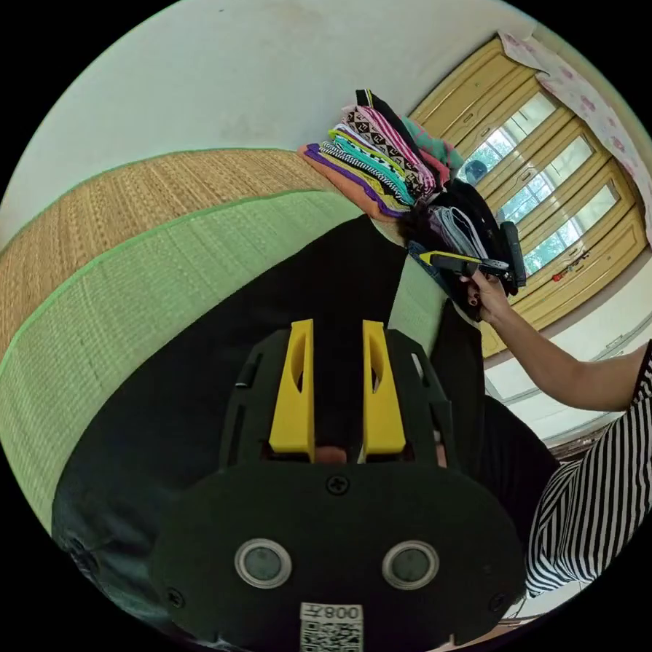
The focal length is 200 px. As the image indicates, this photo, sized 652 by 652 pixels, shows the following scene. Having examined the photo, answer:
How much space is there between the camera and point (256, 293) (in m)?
0.240

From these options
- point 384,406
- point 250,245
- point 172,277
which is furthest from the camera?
point 250,245

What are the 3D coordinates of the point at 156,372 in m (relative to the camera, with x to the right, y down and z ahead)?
(-0.155, 0.041, 0.148)

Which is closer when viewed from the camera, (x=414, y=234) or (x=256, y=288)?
(x=256, y=288)

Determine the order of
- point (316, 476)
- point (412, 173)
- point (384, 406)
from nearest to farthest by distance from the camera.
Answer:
point (316, 476) < point (384, 406) < point (412, 173)

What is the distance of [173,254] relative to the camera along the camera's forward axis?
21.8 cm

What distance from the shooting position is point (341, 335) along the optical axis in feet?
0.897

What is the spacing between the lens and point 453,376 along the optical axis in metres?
0.352

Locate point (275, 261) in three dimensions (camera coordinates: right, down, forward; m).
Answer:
(-0.078, -0.098, 0.298)

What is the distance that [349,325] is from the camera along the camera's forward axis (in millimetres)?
289

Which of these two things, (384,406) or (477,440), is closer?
(384,406)

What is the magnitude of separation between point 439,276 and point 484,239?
0.600 feet

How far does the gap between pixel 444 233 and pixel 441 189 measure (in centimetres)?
15.6

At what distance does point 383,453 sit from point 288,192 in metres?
0.525

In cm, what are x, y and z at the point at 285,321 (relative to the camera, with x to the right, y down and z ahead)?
(-4.8, -0.5, 24.0)

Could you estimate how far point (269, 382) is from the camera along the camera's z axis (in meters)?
0.083

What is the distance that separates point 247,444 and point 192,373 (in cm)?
14.3

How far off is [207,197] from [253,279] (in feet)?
0.689

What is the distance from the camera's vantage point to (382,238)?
0.502 m

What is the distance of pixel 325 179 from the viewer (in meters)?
0.583

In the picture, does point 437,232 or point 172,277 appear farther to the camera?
point 437,232

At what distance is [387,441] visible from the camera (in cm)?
6.1

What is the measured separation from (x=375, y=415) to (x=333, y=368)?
17.3 cm
